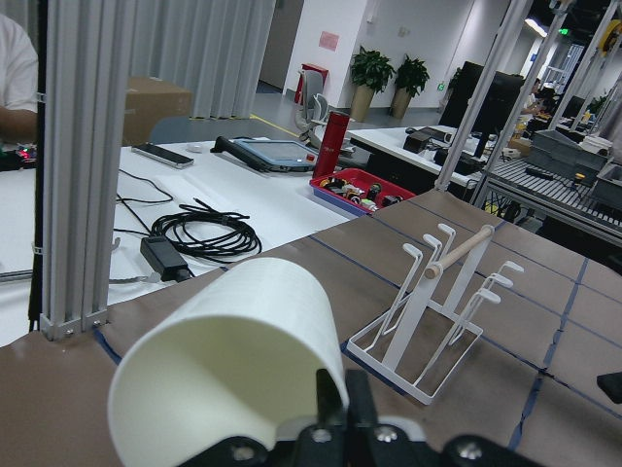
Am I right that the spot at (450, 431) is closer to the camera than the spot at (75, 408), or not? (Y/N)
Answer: N
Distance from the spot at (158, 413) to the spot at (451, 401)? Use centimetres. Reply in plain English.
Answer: That's roughly 51.5 centimeters.
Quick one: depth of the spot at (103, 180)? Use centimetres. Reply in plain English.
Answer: Somewhere near 45.1 centimeters.
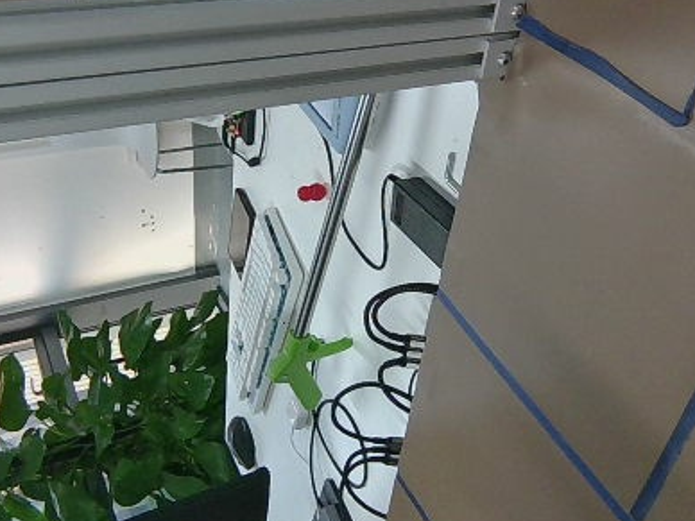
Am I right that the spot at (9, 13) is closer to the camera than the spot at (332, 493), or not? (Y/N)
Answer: Y
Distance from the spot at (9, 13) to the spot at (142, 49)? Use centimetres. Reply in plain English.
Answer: That's roughly 6.2 centimeters.
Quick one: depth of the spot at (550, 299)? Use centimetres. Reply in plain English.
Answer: Somewhere near 55.1 centimeters.
